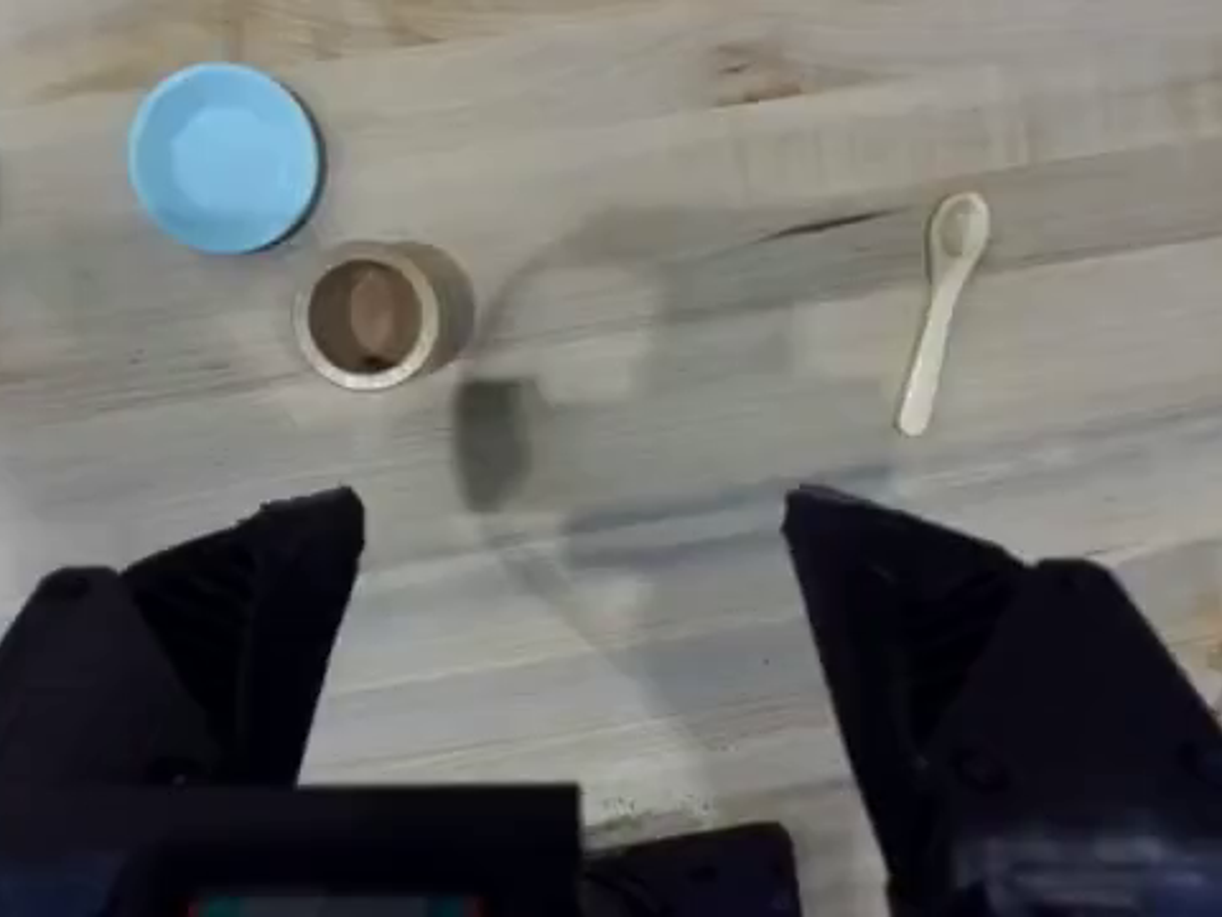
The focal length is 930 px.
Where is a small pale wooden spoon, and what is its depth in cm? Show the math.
Position in the image: (938, 276)
Opposite edges: (924, 428), (964, 192)
Size in pixels = √((964 − 924)² + (428 − 192)²) = 239 px
Real size ≈ 10.7 cm
Depth = focal length × real size ÷ size in pixels = 930 × 10.7 ÷ 239 = 41.6 cm
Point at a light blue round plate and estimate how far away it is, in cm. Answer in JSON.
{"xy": [225, 156], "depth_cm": 40.2}
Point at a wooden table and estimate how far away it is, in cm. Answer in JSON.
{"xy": [762, 666], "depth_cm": 44.2}
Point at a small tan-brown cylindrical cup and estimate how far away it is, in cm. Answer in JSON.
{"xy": [367, 317], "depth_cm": 38.3}
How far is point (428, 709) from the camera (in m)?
0.439
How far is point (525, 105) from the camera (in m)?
0.408
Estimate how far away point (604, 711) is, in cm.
44.2
